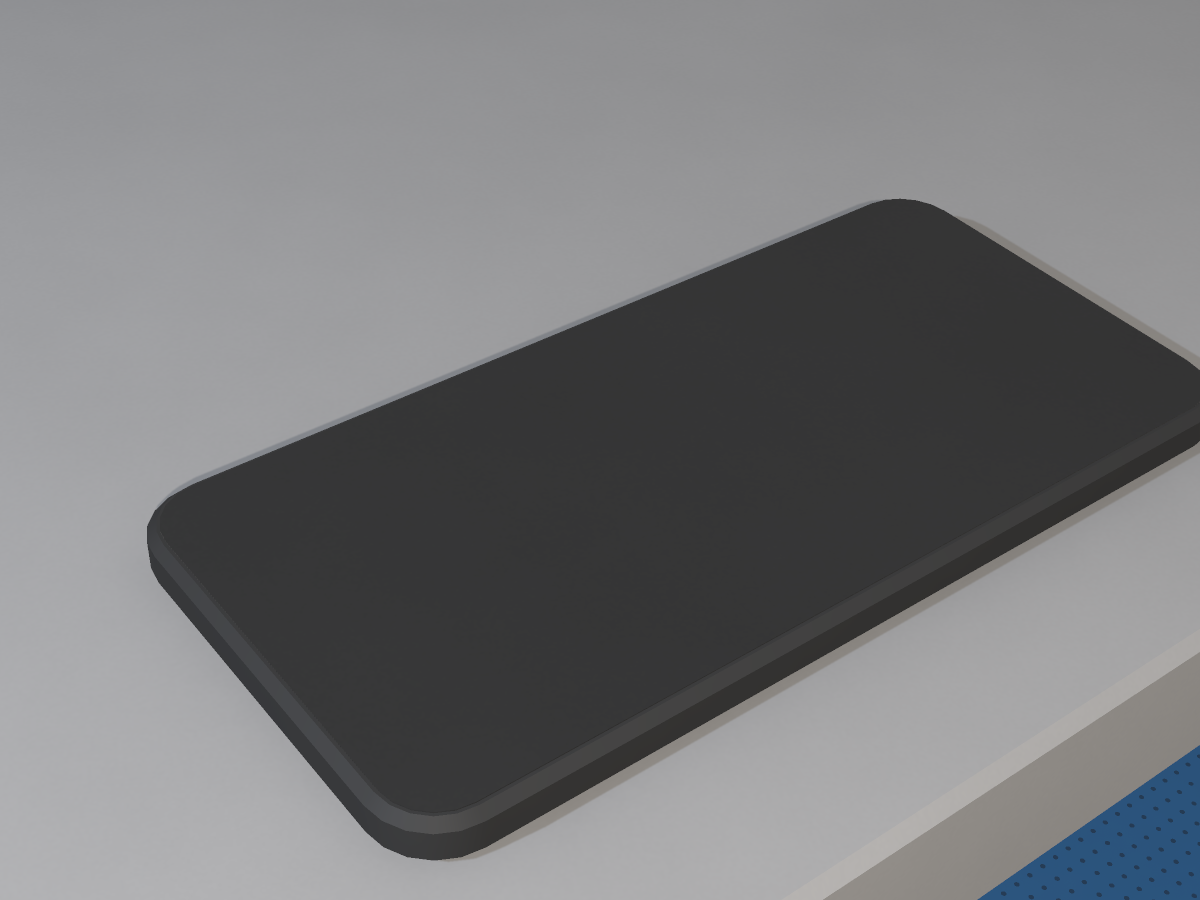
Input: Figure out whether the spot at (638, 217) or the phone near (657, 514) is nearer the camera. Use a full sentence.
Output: Checking the phone near (657, 514) against the spot at (638, 217), the one with less depth is the phone near (657, 514).
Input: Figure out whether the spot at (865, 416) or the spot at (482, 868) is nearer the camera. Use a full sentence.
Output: Checking the spot at (482, 868) against the spot at (865, 416), the one with less depth is the spot at (482, 868).
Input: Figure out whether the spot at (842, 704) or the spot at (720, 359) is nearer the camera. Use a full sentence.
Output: Checking the spot at (720, 359) against the spot at (842, 704), the one with less depth is the spot at (842, 704).
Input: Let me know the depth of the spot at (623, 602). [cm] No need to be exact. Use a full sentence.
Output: The depth of the spot at (623, 602) is 26 cm.
